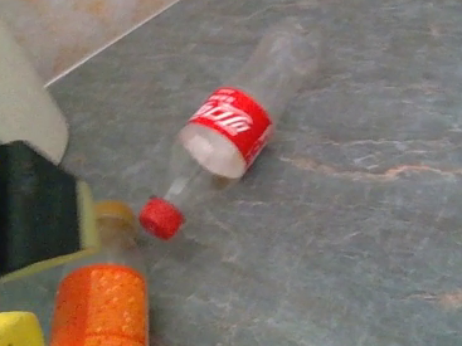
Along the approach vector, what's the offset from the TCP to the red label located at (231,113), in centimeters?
29.4 centimeters
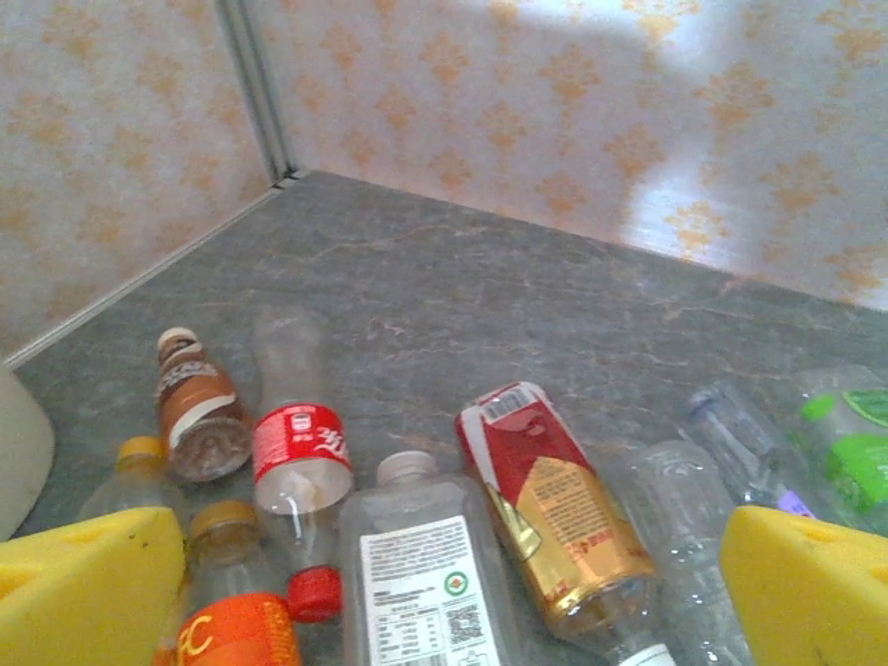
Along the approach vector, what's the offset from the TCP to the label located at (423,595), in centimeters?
12.1 centimeters
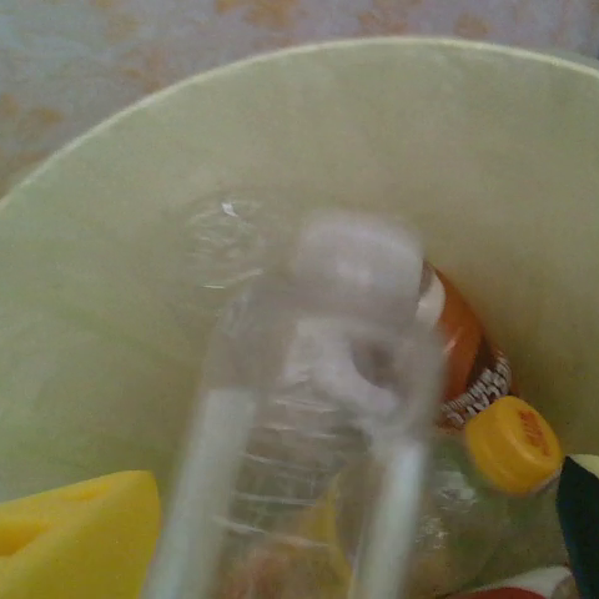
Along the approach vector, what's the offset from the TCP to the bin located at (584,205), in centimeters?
10.7 centimeters
